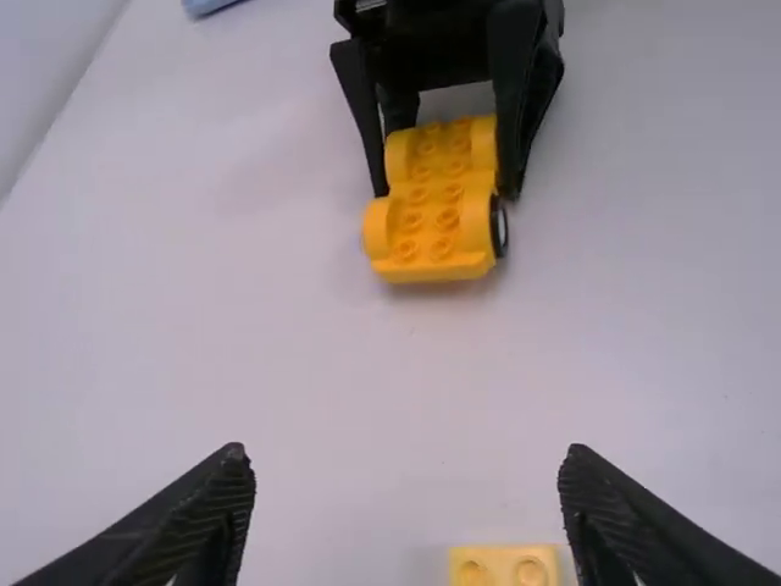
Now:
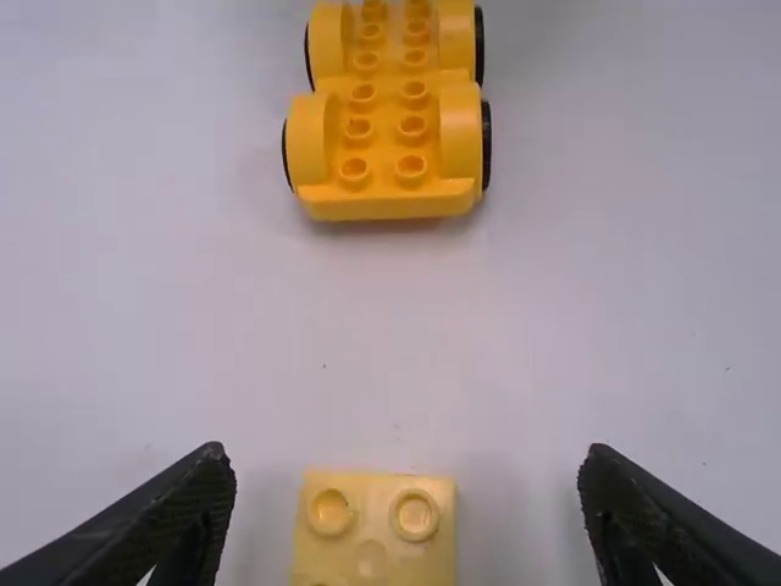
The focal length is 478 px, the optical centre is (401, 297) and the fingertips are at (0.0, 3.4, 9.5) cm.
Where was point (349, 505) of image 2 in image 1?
[484, 572]
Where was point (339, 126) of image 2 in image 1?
[399, 219]
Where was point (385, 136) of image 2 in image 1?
[428, 224]
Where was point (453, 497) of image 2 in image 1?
[555, 559]
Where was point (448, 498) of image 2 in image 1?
[551, 560]
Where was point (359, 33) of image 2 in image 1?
[420, 150]
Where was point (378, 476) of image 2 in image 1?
[500, 548]
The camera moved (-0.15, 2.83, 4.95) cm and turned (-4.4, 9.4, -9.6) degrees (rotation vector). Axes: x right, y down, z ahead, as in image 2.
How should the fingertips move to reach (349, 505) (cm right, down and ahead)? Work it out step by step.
In image 1: (484, 572)
Lens distortion: small
Corrected for the turn = (484, 572) rotated by (4.4, -9.4, 9.6) degrees = (362, 527)
Parallax in y = 527 - 505 = 22 px
Pixels from centre = 527 - 297 = 230 px
Depth = (focal length · move down - pixels from centre · move ahead) / parallax = (478 · 2.83 - 230 · 4.95) / 22 = (1352.74 - 1138.5) / 22 = 214.24 / 22 = 9.7 cm
Right of the camera = (x - centre x) · depth / focal length = (349 - 401) · 9.7 / 478 = -1.1 cm
Down from the camera = (y - centre y) · depth / focal length = (505 - 297) · 9.7 / 478 = 4.2 cm
Offset = (right, down, depth) - fingertips = (-1.1, 4.2, 9.7) - (0.0, 3.4, 9.5) = (-1.1, 0.8, 0.2) cm
Between the fingers? yes
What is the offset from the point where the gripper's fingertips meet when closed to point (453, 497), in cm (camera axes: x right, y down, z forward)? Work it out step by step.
In image 1: (555, 559)
Lens distortion: small, but there's too little parallax to triangulate reliably
Depth ≈ 9.6 cm
Right of the camera = (x - centre x) · depth / focal length = (453 - 401) · 9.6 / 478 = 1.0 cm
Down from the camera = (y - centre y) · depth / focal length = (497 - 297) · 9.6 / 478 = 4.0 cm
Offset = (right, down, depth) - fingertips = (1.0, 4.0, 9.6) - (0.0, 3.4, 9.5) = (1.0, 0.6, 0.1) cm
Between the fingers? yes
